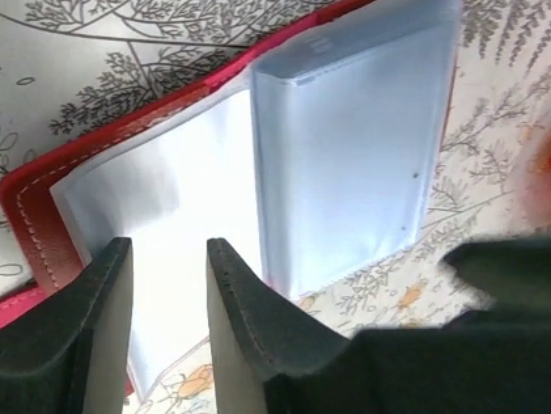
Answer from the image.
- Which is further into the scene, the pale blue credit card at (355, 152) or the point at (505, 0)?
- That would be the point at (505, 0).
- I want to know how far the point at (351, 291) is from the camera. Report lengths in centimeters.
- Around 27.5 centimeters.
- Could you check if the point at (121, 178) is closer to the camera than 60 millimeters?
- no
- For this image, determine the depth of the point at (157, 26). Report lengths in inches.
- About 5.2 inches.
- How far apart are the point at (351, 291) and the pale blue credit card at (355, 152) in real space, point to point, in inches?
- 4.3 inches or so.
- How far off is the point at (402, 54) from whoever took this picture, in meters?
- 0.172 meters or so.
